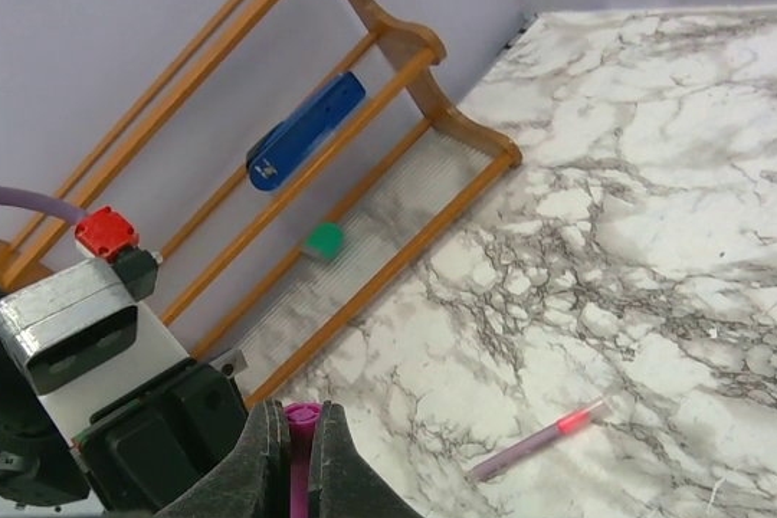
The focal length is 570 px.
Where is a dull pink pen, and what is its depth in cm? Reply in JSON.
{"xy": [571, 423], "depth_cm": 43.8}
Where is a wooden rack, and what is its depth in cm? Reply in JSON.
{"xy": [412, 46], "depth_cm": 59.0}
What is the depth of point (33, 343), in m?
0.179
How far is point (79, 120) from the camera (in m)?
0.627
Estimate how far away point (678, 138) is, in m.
0.519
